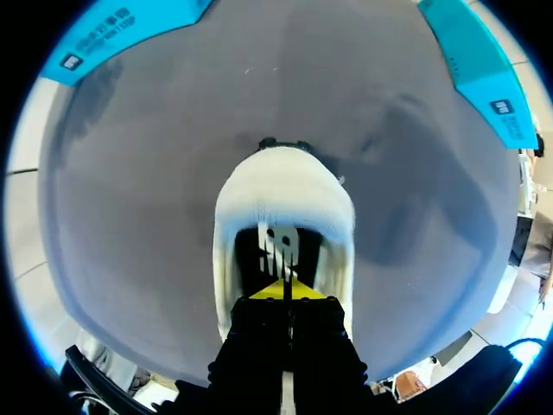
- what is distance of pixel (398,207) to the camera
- Depth: 6.9 inches.
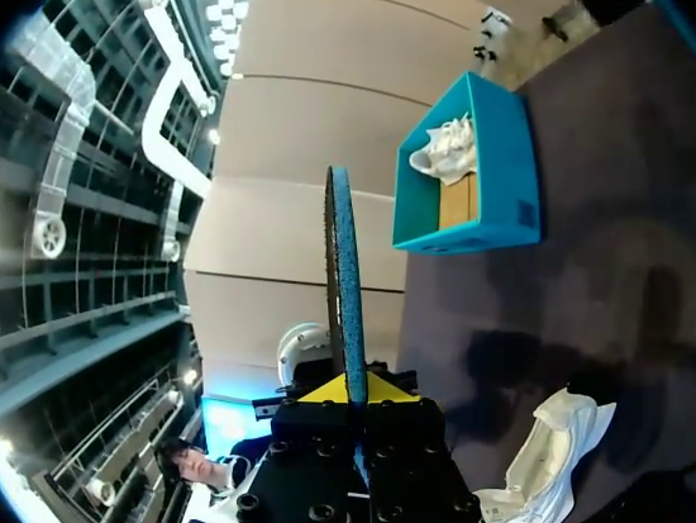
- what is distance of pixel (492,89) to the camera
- Depth: 14.1 inches.
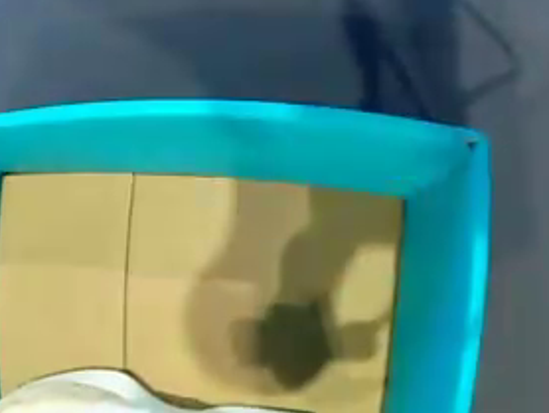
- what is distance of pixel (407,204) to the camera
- Depth: 12.0 inches.
